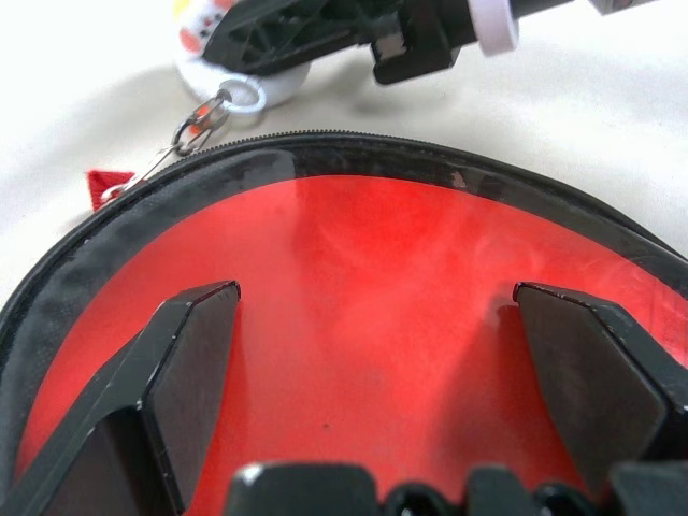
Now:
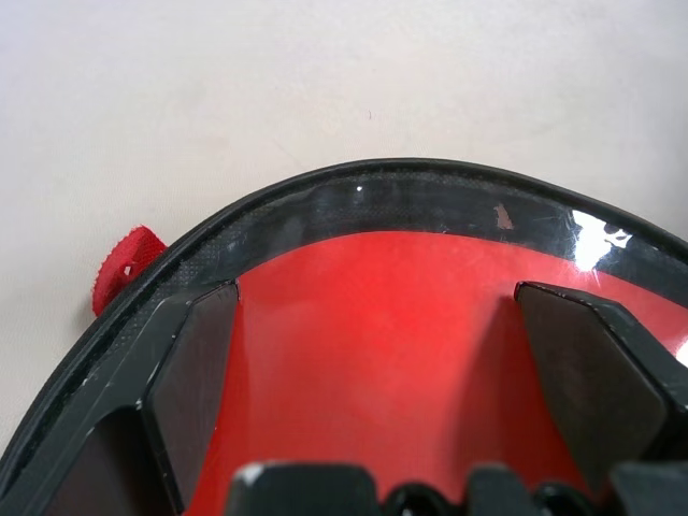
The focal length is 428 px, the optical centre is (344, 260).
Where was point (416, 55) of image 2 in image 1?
[494, 70]
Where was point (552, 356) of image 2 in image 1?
on the gripper
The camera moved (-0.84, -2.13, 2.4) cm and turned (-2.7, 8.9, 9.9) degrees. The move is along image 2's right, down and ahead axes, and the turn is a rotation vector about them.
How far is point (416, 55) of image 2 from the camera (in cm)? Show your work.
Same point in image 1: (494, 70)
Lens distortion: small
With the camera's turn undone = (494, 70) rotated by (2.7, -8.9, -9.9) degrees = (390, 35)
Shift in x = 390 - 416 = -26 px
Pixels from centre = 390 - 344 = 46 px
Depth = (focal length * move right - pixels from centre * move ahead) / shift = (428 * (-0.84) - 46 * 2.4) / (-26) = (-359.52 - 110.4) / (-26) = -469.92 / (-26) = 18.1 cm
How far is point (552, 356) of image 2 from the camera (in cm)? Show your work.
Same point in image 1: it moves with the camera, so can't triangulate
Depth ~ 9.1 cm
